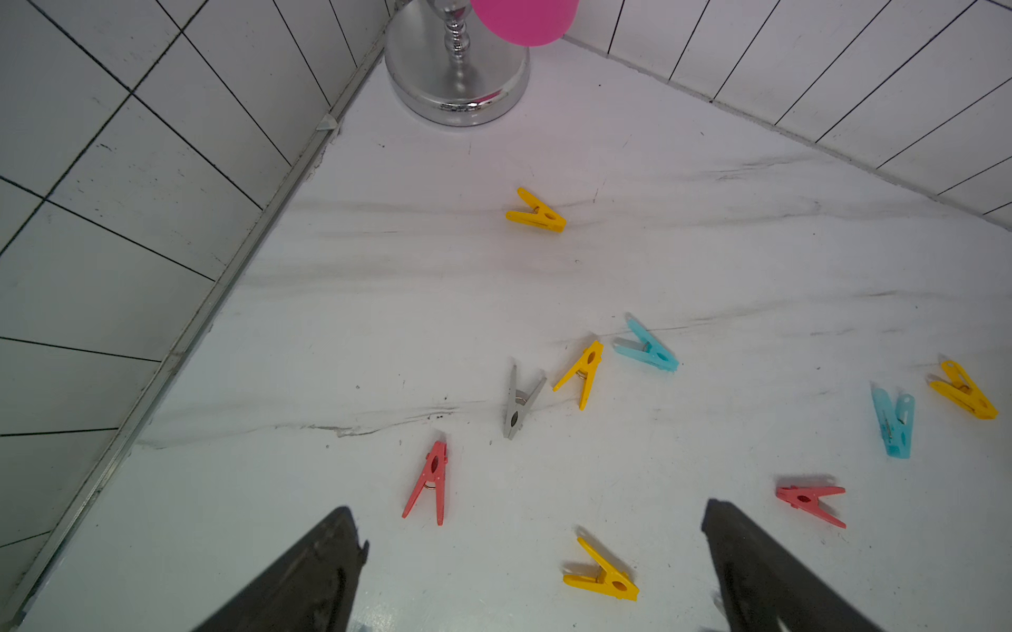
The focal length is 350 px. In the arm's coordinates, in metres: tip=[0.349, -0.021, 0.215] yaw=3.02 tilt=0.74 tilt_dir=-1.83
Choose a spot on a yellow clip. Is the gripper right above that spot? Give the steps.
Yellow clip: pixel (608, 572)
Where the gripper would land: (491, 451)
Offset right in the image: about 0.088 m
Offset up in the image: about -0.081 m
Image right, in the arm's axes = (cos(yaw), sin(yaw)) = (cos(3.02), sin(3.02)) = (-0.993, 0.121)
Image up, in the arm's axes = (-sin(yaw), cos(yaw)) = (-0.121, -0.993)
Move = offset right * image right + offset up * image up = 0.088 * (-0.993, 0.121) + (-0.081) * (-0.121, -0.993) = (-0.078, 0.091) m
Goal = tip + move = (0.349, -0.021) + (-0.078, 0.091) = (0.271, 0.070) m
Length of the move = sqrt((-0.078)^2 + 0.091^2) = 0.120 m
Lined up (within 0.02 m)? 0.120 >= 0.02, so no
